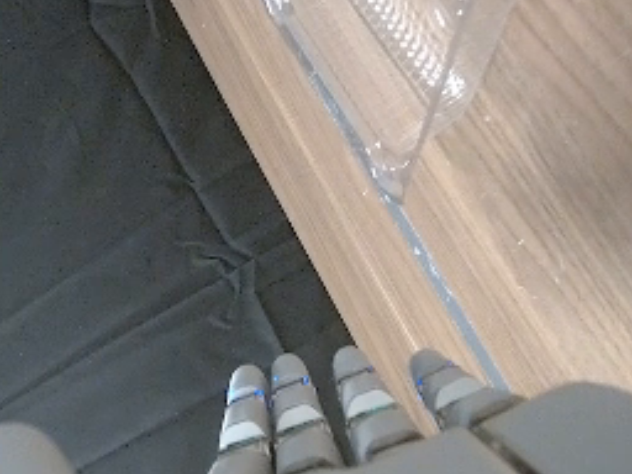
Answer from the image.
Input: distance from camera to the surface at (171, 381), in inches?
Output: 23
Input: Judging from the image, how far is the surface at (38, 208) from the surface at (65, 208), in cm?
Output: 4
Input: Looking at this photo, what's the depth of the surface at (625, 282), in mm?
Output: 214
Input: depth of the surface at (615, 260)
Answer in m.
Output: 0.21
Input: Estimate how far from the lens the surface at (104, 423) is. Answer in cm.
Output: 55
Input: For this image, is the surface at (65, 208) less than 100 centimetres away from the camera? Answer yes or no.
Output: yes
